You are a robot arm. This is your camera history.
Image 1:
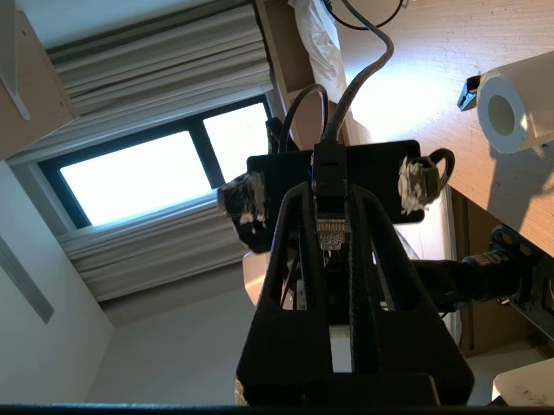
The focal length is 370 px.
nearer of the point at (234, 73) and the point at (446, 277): The point at (446, 277).
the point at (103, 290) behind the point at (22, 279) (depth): 0.7m.
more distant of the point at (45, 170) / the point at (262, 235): The point at (45, 170).
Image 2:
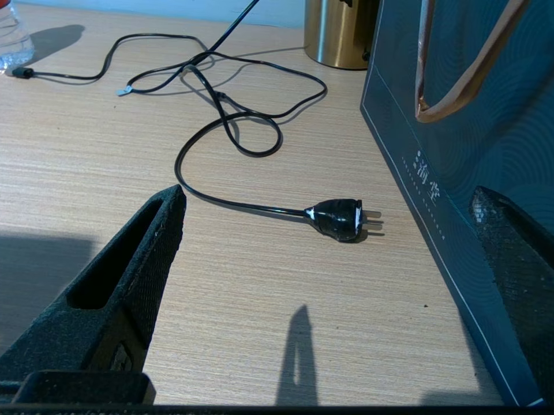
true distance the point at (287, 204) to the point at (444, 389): 0.2m.
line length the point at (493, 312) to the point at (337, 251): 0.1m.
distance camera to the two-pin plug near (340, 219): 0.3m.
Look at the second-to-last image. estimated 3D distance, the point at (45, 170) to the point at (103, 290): 1.0m.
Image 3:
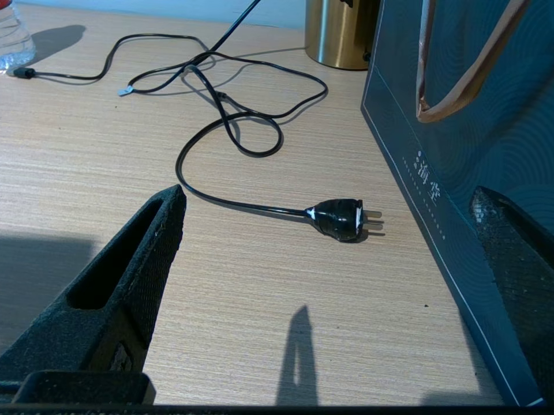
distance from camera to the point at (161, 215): 0.1m.
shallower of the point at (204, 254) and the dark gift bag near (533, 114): The dark gift bag near (533, 114).
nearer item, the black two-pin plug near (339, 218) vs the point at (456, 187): The point at (456, 187).
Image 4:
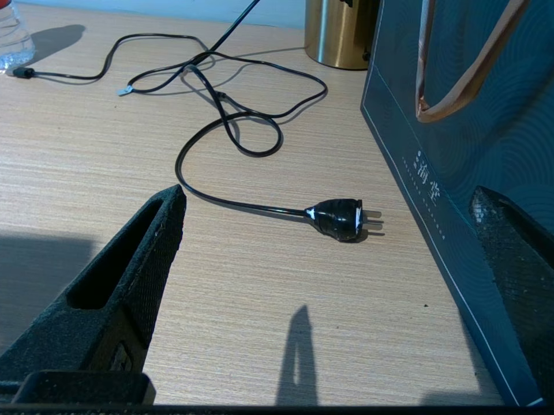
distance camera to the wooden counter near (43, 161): 0.4m.
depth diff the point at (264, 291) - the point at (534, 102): 0.1m.
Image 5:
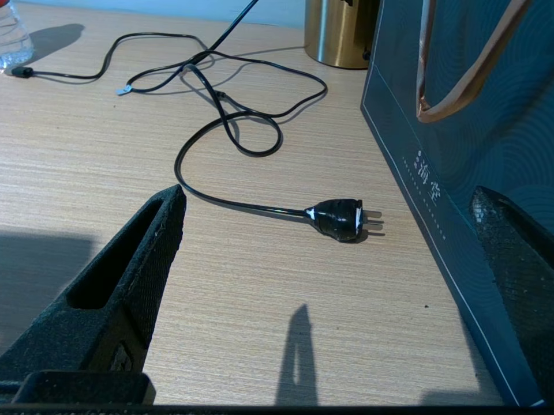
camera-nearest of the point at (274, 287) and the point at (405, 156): The point at (274, 287).
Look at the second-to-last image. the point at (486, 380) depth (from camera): 0.2m.
